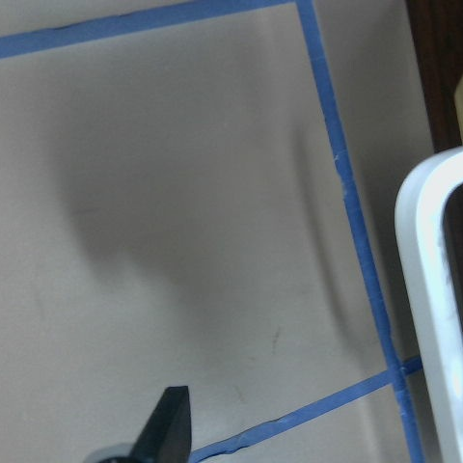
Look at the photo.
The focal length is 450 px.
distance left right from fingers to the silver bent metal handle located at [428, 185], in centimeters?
About 3.7 cm to the right.
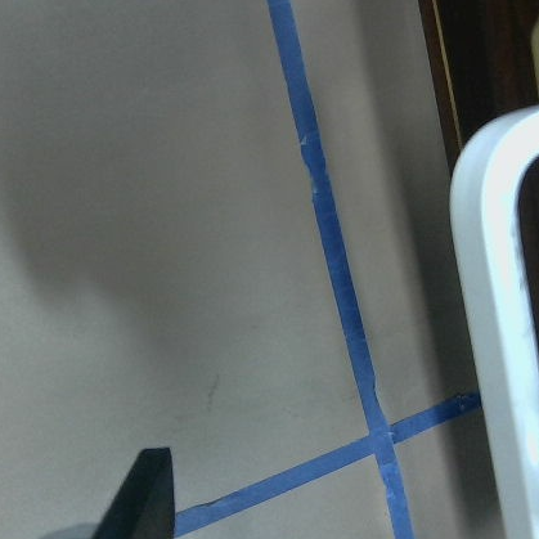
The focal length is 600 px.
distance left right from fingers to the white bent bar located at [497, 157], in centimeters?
About 3.4 cm to the right.
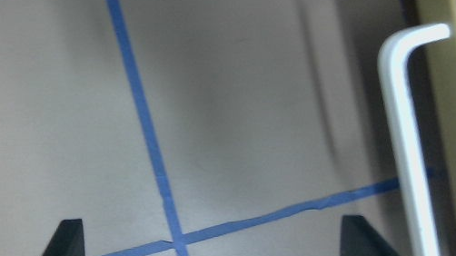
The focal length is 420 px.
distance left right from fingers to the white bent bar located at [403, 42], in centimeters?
About 10.2 cm to the right.
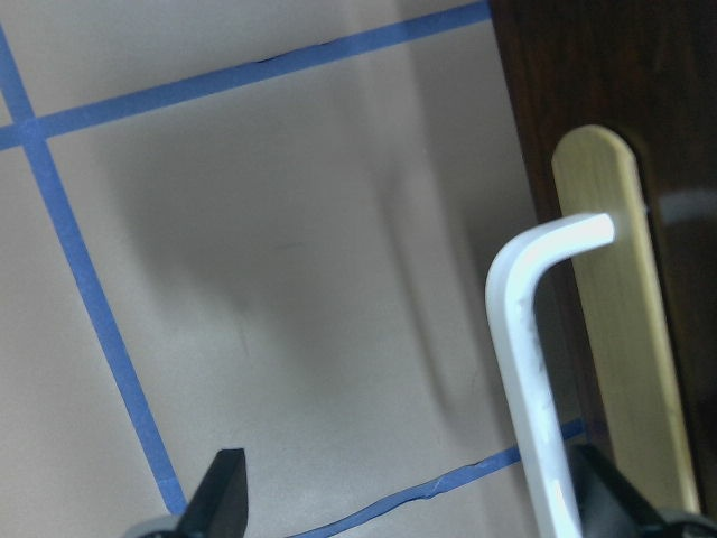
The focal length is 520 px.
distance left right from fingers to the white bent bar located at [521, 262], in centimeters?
About 2.9 cm to the right.
